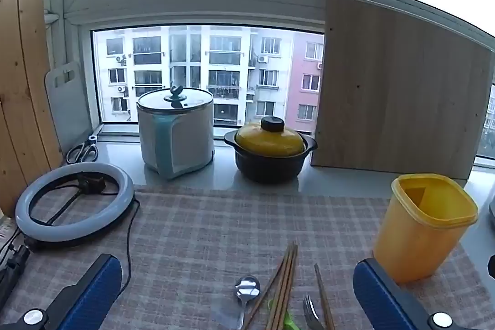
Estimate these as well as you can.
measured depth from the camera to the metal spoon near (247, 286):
37 cm
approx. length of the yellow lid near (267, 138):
14 cm
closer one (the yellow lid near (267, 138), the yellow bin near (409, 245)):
the yellow bin
